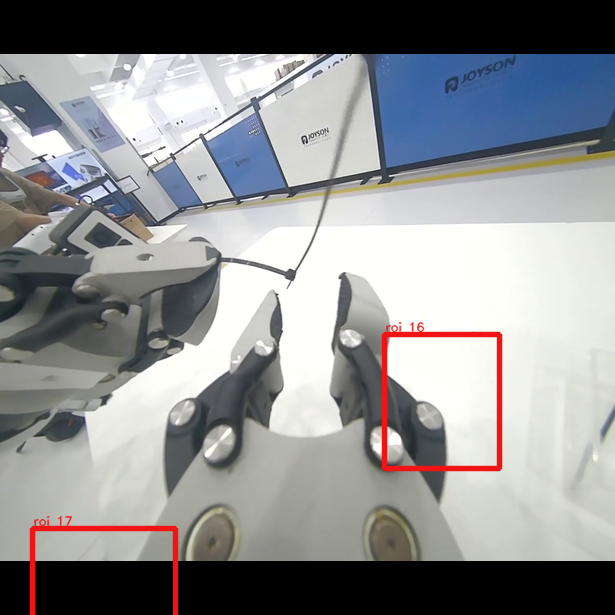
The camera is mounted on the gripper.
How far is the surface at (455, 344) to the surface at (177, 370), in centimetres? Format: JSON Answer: {"estimate_cm": 40}
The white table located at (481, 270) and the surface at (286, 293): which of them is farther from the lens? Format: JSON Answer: {"estimate": "surface at (286, 293)"}
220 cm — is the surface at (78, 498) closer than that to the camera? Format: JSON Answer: {"estimate": true}
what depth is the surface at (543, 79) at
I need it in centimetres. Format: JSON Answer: {"estimate_cm": 136}
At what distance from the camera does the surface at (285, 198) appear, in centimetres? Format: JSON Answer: {"estimate_cm": 291}
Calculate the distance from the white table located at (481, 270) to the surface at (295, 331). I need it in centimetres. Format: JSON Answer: {"estimate_cm": 27}
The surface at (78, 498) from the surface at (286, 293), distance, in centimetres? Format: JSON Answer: {"estimate_cm": 166}
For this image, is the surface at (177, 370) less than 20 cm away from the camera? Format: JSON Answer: {"estimate": false}
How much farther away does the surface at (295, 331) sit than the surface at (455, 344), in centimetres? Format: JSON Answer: {"estimate_cm": 9}
